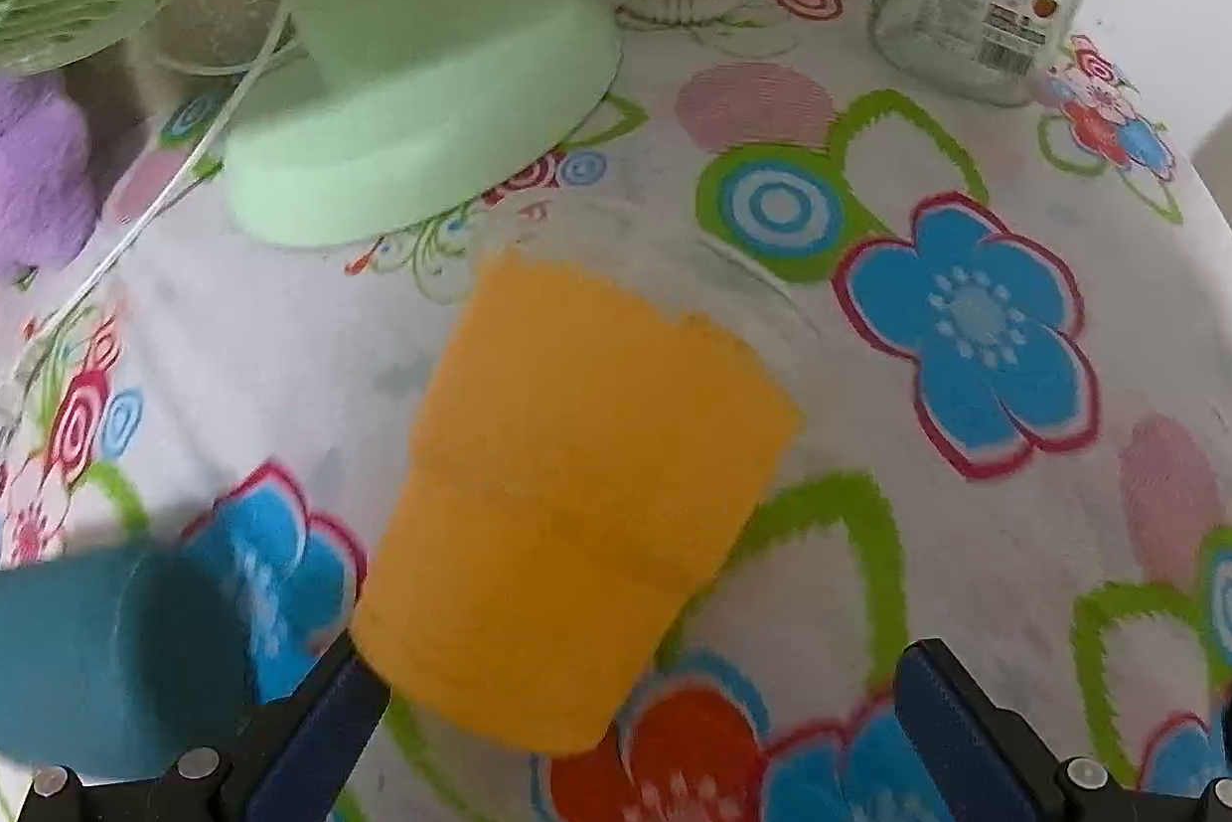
Q: In a depth image where larger numbers mean farther from the camera, which would have the smaller value, the orange cup or the green desk fan?
A: the orange cup
Q: If air were blown at the green desk fan from the outside inward toward the photo's middle, which way would the green desk fan be pushed, left or right?
A: right
Q: Pulled directly away from the camera, would the orange cup lead the way ahead of the green desk fan?
A: no
Q: Suppose the green desk fan and a cup placed at the exact middle of the image trade positions. Which way does the cup travel, right or left?
A: left
